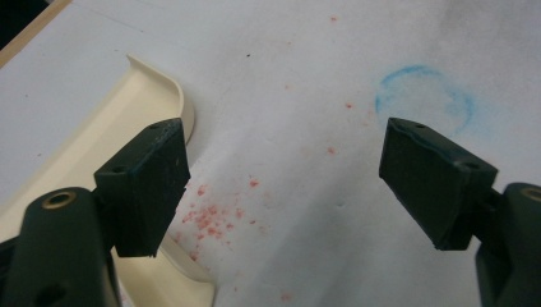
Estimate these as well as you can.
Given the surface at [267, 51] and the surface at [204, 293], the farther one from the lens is the surface at [267, 51].
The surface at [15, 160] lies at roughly 0.227 metres from the camera.
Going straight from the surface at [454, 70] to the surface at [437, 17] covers 0.041 metres.
